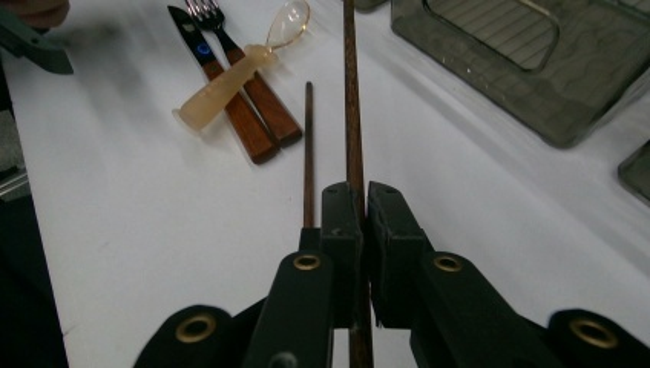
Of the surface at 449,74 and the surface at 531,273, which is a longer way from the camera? The surface at 449,74
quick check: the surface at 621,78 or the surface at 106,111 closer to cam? The surface at 621,78
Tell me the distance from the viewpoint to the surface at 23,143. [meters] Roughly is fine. About 0.24 m
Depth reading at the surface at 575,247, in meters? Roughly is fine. About 0.15 m
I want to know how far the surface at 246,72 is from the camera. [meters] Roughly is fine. About 0.22 m
